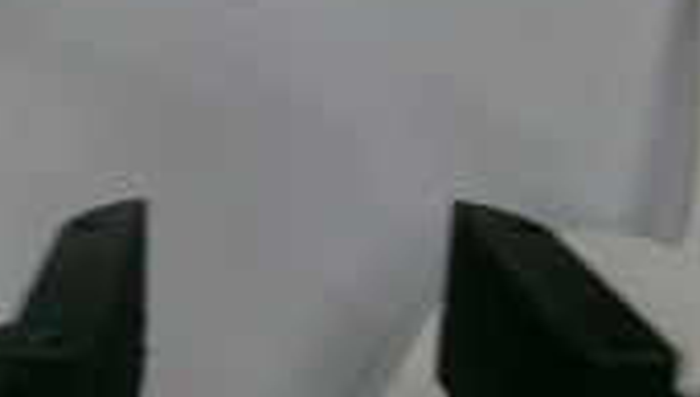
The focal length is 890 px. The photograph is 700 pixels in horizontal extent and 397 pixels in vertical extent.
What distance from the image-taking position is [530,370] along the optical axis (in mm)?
87

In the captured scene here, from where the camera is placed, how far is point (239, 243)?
0.704 ft

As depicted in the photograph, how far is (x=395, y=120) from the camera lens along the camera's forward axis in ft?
0.784

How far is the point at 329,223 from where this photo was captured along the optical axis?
0.732 feet

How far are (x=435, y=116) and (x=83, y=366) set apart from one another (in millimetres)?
183

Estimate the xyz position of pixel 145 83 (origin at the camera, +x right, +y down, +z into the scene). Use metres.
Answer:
(-0.053, -0.029, 0.223)

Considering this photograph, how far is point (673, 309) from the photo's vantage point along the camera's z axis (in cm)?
21.4

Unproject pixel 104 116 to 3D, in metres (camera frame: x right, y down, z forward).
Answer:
(-0.062, -0.020, 0.216)

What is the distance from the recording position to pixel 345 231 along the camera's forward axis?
8.80 inches

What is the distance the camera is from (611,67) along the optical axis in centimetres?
26.5

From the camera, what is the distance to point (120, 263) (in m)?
0.086

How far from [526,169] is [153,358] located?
11.0cm

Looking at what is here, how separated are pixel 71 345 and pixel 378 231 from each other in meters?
0.159

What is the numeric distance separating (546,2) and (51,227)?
0.155m

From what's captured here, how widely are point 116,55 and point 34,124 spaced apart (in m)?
0.029

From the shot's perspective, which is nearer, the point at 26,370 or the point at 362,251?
the point at 26,370

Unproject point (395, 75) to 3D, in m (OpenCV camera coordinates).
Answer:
(0.011, -0.033, 0.244)

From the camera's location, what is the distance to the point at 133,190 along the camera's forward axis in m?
0.212

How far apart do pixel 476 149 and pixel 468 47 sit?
0.031m
